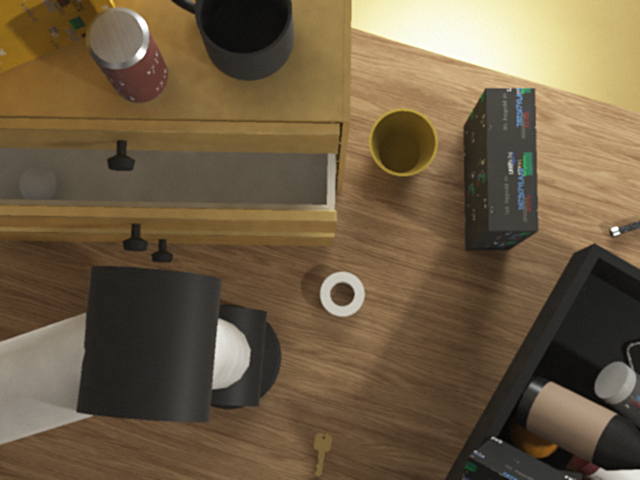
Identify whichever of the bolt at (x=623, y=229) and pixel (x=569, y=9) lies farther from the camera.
Pixel (x=569, y=9) sits farther back.

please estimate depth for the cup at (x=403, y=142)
Close to 5.1 feet.

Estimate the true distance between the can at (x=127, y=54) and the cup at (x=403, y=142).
2.1 feet

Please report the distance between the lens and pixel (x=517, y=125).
Maybe 4.4 feet.

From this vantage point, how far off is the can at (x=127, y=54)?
Roughly 3.2 feet.

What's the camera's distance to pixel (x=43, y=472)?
Estimated at 5.0 feet.

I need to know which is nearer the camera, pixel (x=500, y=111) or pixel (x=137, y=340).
Closer: pixel (x=137, y=340)

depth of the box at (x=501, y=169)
It's 4.4 feet away.

